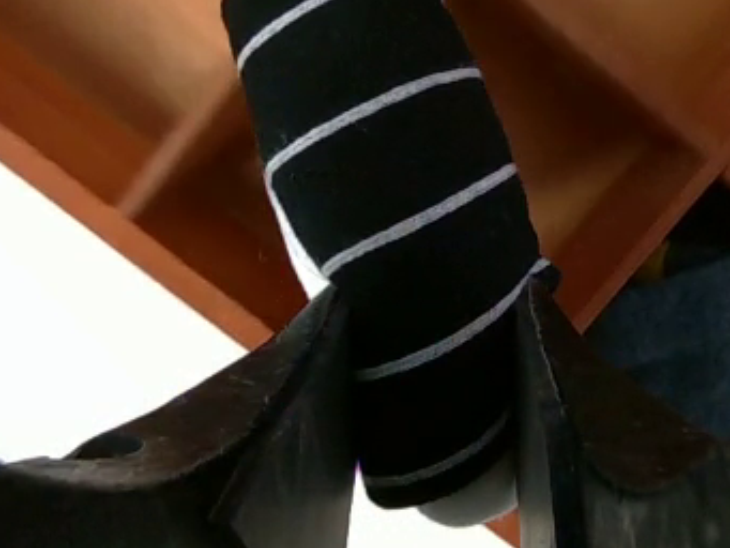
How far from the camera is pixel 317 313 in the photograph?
12.3cm

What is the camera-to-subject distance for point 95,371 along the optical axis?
228 mm

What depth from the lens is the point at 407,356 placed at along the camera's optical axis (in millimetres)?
126

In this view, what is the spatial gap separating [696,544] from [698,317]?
142mm

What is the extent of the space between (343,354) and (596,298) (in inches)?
2.59

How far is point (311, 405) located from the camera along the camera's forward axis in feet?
0.302

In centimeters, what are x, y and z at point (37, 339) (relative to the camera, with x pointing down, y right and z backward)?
(1.6, -8.2, -22.7)

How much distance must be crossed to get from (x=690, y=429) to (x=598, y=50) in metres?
0.097

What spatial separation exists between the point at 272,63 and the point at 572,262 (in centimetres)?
9.2

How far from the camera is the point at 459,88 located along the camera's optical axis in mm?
129

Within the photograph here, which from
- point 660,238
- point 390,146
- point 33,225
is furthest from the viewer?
point 33,225

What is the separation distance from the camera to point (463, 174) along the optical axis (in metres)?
0.127

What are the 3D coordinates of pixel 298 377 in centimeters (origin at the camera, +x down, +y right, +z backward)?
(1.2, -0.7, -9.9)

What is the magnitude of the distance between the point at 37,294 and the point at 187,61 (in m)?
0.071

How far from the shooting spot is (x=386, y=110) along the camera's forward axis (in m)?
0.125

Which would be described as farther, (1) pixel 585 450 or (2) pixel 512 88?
(2) pixel 512 88

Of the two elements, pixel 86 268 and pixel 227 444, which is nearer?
pixel 227 444

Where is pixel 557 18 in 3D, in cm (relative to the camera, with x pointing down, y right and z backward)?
(-5.0, 3.7, -15.7)

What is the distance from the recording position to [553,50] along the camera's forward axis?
0.187 meters

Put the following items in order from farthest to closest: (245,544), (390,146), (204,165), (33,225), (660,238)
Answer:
1. (33,225)
2. (204,165)
3. (660,238)
4. (390,146)
5. (245,544)

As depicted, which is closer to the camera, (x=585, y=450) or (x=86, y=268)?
(x=585, y=450)

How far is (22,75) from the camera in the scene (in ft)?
0.642
